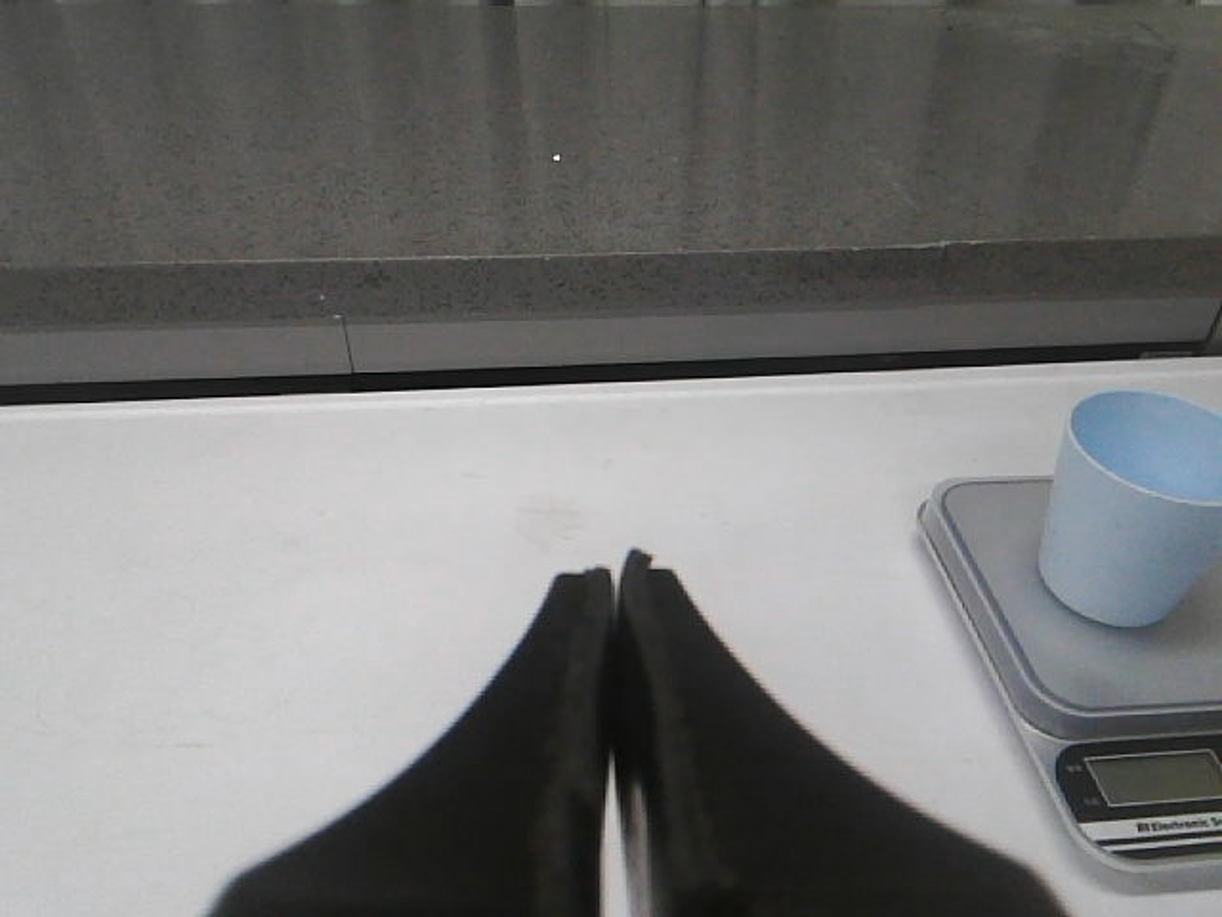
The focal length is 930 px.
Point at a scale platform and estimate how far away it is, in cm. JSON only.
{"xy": [1114, 705], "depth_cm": 37.8}
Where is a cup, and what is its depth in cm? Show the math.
Pixel: (1135, 507)
Endpoints: (1130, 392), (1130, 625)
Span in pixels = 625 − 392 = 233 px
Actual span ≈ 10.0 cm
Depth = focal length × actual span ÷ span in pixels = 930 × 10.0 ÷ 233 = 39.9 cm
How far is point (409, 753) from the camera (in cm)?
39.5
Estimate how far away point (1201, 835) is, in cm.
35.3
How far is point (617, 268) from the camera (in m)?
0.564
